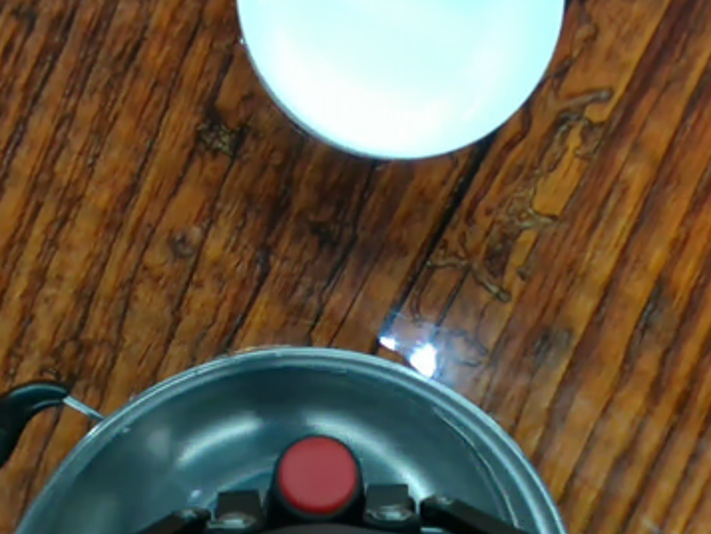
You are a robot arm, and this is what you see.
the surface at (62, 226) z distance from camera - 19 inches
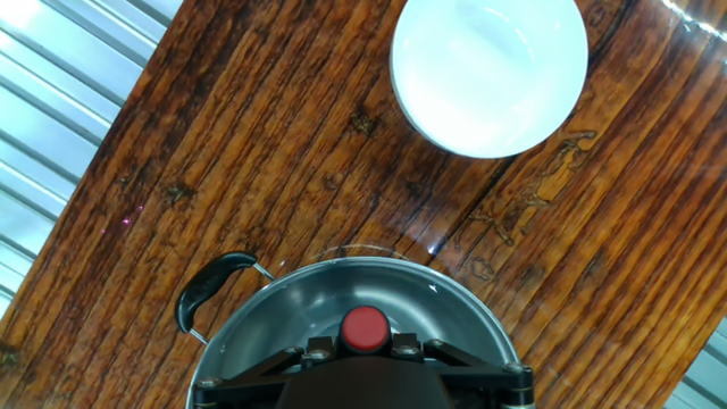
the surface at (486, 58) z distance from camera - 18 inches
